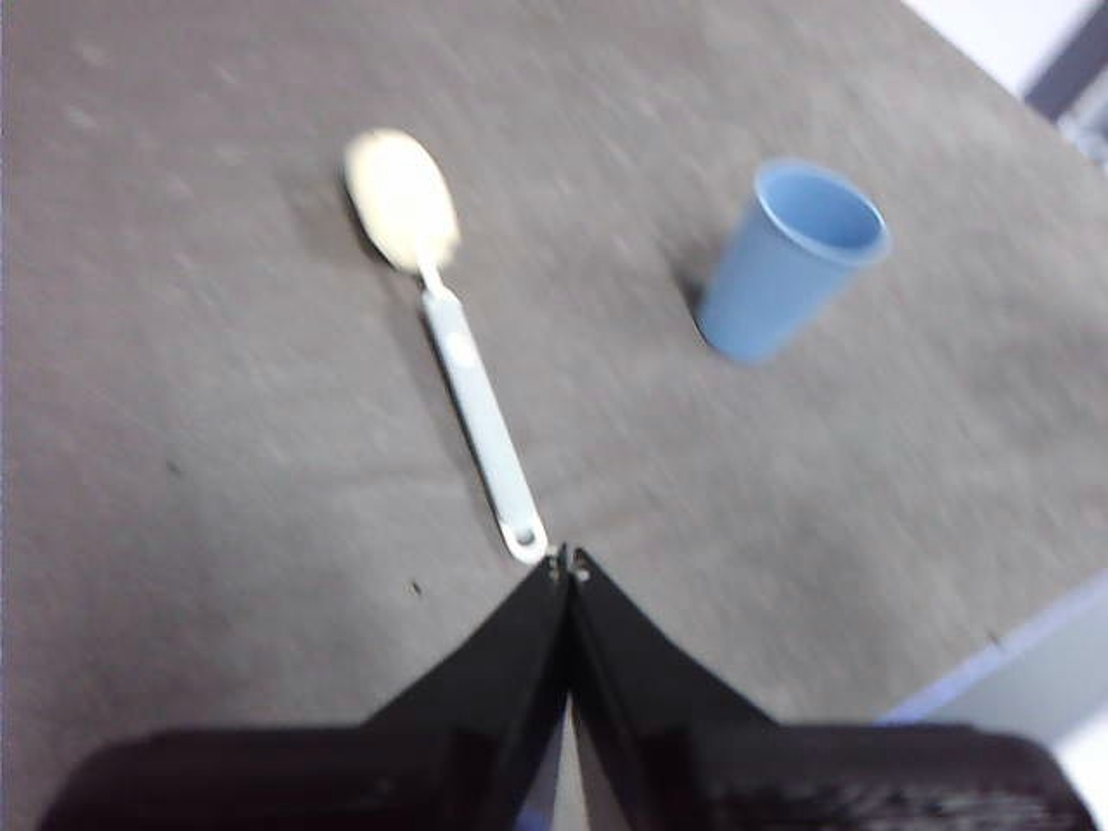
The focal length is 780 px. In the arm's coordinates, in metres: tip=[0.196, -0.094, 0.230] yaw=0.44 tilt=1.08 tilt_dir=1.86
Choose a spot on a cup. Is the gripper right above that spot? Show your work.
Cup: pixel (786, 277)
Where the gripper would land: below the image
Error right in the image ≈ 0.169 m
Error up in the image ≈ 0.291 m
Image right, in the arm's axes = (cos(yaw), sin(yaw)) = (cos(0.44), sin(0.44)) = (0.905, 0.426)
Image up, in the arm's axes = (-sin(yaw), cos(yaw)) = (-0.426, 0.905)
Move = error right × image right + error up × image up = 0.169 × (0.905, 0.426) + 0.291 × (-0.426, 0.905) = (0.029, 0.335) m
Goal = tip + move = (0.196, -0.094) + (0.029, 0.335) = (0.225, 0.241) m
Length of the move = √(0.029² + 0.335²) = 0.336 m
Lined up (within 0.02 m)? 0.336 ≥ 0.02, so no
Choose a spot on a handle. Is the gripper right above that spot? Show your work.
Handle: pixel (506, 483)
Where the gripper would land: below the image
Error right in the image ≈ 0.025 m
Error up in the image ≈ 0.168 m
Image right, in the arm's axes = (cos(yaw), sin(yaw)) = (cos(0.44), sin(0.44)) = (0.905, 0.426)
Image up, in the arm's axes = (-sin(yaw), cos(yaw)) = (-0.426, 0.905)
Move = error right × image right + error up × image up = 0.025 × (0.905, 0.426) + 0.168 × (-0.426, 0.905) = (-0.049, 0.163) m
Goal = tip + move = (0.196, -0.094) + (-0.049, 0.163) = (0.147, 0.069) m
Length of the move = √((-0.049)² + 0.163²) = 0.170 m
Lined up (within 0.02 m)? 0.170 ≥ 0.02, so no
